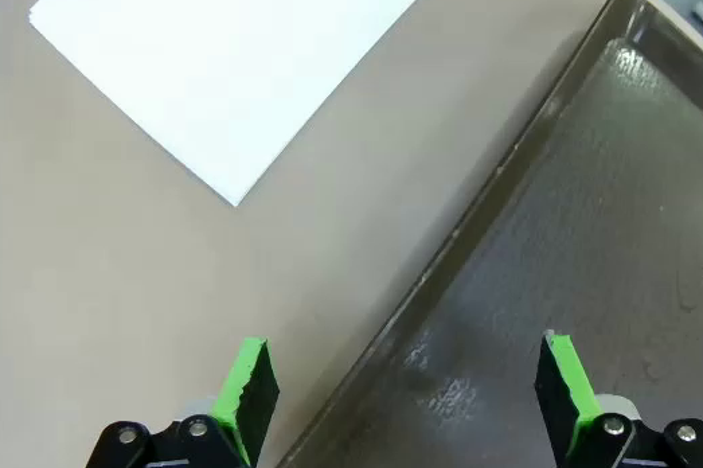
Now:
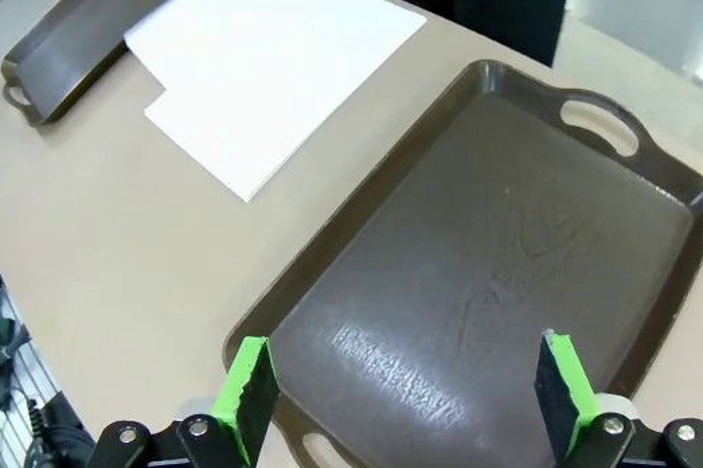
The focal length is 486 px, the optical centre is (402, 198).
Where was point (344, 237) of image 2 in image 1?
[437, 288]
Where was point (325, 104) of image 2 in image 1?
[365, 14]
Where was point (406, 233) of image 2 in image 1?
[531, 276]
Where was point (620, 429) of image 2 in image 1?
on the gripper
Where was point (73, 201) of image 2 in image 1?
out of view
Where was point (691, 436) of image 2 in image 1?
on the gripper
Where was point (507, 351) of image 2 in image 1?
hidden
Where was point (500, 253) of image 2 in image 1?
[650, 304]
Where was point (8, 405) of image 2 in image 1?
out of view
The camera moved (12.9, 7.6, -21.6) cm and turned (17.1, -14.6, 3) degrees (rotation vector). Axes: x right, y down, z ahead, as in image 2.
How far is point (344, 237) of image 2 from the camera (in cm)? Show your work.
Same point in image 1: (437, 288)
Lens distortion: small
Corrected for the turn = (437, 288) rotated by (-17.1, 14.6, -3) degrees = (589, 457)
Parallax in x = 589 - 344 = 245 px
Pixels from centre = 589 - 402 = 187 px
Depth = (focal length · move right - pixels from centre · move ahead) / parallax = (486 · 12.9 - 187 · (-21.6)) / 245 = (6269.4 - (-4039.2)) / 245 = 10308.6 / 245 = 42.1 cm
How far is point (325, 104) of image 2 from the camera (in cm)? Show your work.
Same point in image 1: (365, 14)
Lens distortion: too large to triangulate
Depth ≈ 50.6 cm
